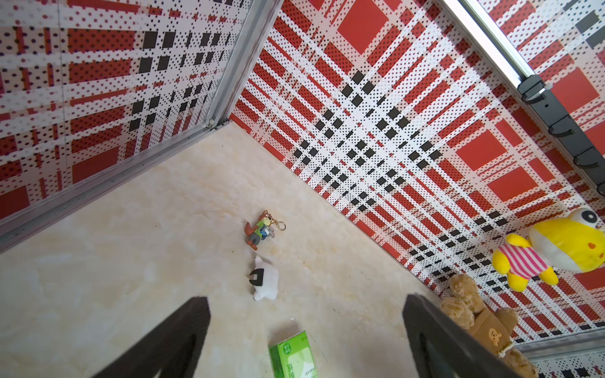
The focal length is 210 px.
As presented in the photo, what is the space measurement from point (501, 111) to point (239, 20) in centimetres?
54.2

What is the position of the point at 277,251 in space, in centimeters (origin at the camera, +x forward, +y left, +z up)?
(40.8, 5.3, -11.7)

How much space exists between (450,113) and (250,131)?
487 mm

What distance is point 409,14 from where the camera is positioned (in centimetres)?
38.4

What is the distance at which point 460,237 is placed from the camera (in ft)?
2.00

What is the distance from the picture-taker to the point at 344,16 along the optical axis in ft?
1.35

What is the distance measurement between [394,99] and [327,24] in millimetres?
202

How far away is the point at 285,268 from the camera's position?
1.302 ft

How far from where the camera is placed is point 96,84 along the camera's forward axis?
24.2 centimetres

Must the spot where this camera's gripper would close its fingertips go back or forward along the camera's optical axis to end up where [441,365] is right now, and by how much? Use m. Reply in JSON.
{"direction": "back", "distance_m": 0.019}

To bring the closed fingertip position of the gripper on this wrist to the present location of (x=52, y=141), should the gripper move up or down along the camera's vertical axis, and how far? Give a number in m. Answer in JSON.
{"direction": "up", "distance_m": 0.098}

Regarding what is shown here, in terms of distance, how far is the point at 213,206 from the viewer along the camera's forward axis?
37.9 cm

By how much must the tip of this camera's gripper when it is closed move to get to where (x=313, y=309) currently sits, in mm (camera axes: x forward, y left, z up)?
(289, -16, -158)

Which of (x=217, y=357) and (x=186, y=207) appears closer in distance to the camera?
(x=217, y=357)

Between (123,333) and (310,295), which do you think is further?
(310,295)

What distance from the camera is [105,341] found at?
0.21 metres

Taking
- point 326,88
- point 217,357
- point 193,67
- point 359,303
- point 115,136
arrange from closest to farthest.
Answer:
point 217,357
point 115,136
point 193,67
point 359,303
point 326,88

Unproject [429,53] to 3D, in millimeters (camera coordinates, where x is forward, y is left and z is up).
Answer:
(406, -240, 239)

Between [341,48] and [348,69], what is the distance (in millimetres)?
41

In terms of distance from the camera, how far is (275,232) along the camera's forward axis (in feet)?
1.41

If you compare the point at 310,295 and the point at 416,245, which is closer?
the point at 310,295

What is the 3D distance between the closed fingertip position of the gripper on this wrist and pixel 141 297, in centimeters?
25.8

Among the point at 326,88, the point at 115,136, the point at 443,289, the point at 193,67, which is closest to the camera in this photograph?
the point at 115,136

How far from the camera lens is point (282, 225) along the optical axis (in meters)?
0.46

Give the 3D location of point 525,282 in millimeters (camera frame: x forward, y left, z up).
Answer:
(501, -523, -212)

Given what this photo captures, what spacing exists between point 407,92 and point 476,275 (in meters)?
0.59

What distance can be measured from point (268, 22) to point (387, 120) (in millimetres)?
324
